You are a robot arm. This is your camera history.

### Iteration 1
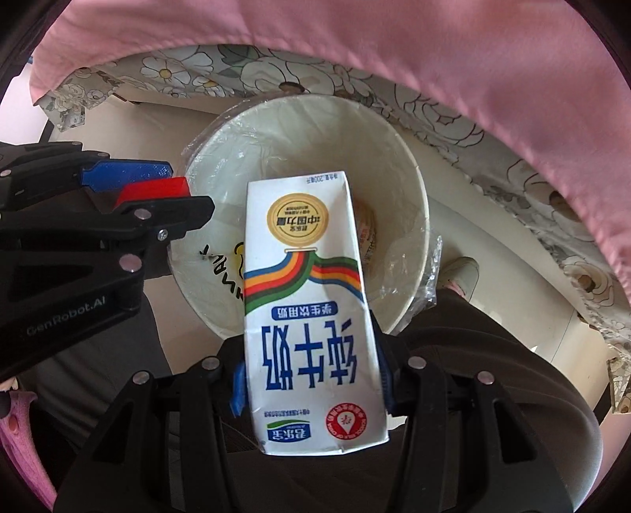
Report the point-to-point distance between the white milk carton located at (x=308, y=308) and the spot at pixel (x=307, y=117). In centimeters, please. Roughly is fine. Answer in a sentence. The straight-line distance between the white milk carton located at (x=308, y=308) and the spot at pixel (x=307, y=117) is 21cm.
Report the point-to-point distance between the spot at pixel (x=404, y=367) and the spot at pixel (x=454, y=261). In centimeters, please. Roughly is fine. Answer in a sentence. The actual distance between the spot at pixel (x=404, y=367) and the spot at pixel (x=454, y=261) is close to 44cm.
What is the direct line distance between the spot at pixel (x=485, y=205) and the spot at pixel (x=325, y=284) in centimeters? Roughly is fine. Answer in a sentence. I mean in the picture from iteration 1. The real-world distance between the spot at pixel (x=485, y=205) and the spot at pixel (x=325, y=284) is approximately 38cm.

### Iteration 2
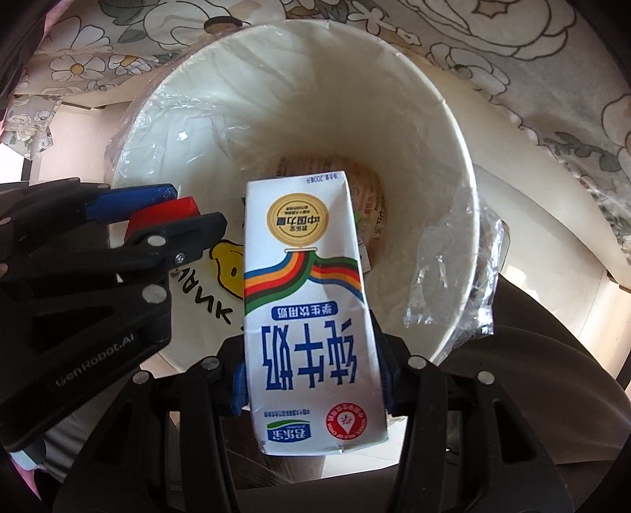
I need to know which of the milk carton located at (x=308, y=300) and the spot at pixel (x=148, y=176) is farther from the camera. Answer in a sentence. Looking at the milk carton located at (x=308, y=300) and the spot at pixel (x=148, y=176), the one further back is the spot at pixel (x=148, y=176).
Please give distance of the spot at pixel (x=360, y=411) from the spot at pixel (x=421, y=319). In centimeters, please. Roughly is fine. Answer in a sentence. A straight line from the spot at pixel (x=360, y=411) to the spot at pixel (x=421, y=319) would be 5cm long.

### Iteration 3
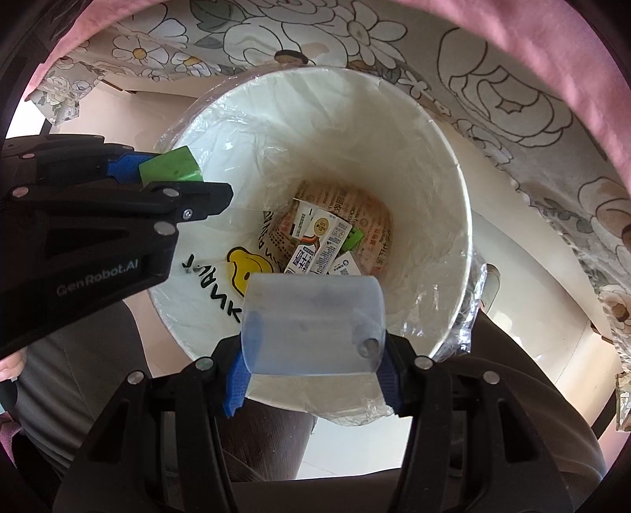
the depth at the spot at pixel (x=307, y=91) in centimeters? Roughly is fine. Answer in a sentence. From where the picture was taken, the spot at pixel (x=307, y=91) is about 16cm away.
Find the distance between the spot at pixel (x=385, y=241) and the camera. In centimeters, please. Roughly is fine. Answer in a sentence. The camera is separated from the spot at pixel (x=385, y=241) by 40cm.

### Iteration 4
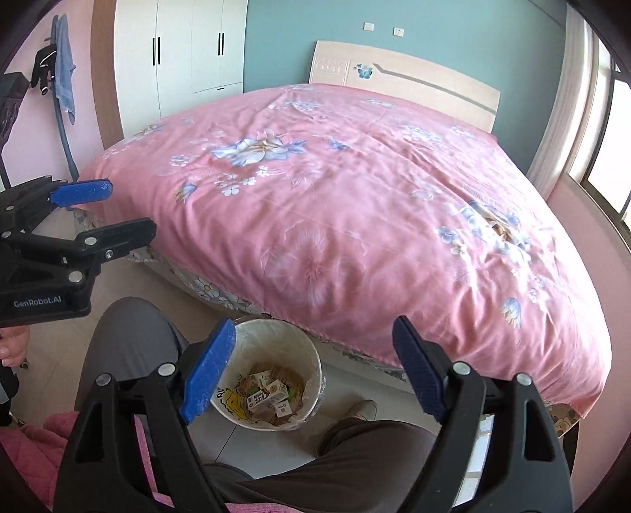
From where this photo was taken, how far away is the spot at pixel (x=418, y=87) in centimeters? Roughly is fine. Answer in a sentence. Measured from the camera, the spot at pixel (x=418, y=87) is 162cm away.
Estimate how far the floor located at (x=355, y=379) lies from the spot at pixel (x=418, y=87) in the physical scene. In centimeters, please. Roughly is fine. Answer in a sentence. The distance from the spot at pixel (x=418, y=87) to the floor located at (x=355, y=379) is 228cm.
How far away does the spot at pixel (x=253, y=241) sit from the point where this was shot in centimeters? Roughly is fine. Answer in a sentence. The spot at pixel (x=253, y=241) has a depth from the camera of 37cm.
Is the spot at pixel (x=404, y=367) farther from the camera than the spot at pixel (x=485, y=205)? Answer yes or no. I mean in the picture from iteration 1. No.
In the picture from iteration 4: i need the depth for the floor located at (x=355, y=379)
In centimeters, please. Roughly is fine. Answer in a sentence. The scene depth at the floor located at (x=355, y=379) is 72cm.
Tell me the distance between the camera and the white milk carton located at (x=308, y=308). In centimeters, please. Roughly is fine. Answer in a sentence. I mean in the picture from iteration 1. The camera is separated from the white milk carton located at (x=308, y=308) by 9cm.
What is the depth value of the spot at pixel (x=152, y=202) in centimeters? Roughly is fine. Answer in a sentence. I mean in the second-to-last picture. The distance from the camera to the spot at pixel (x=152, y=202) is 7cm.
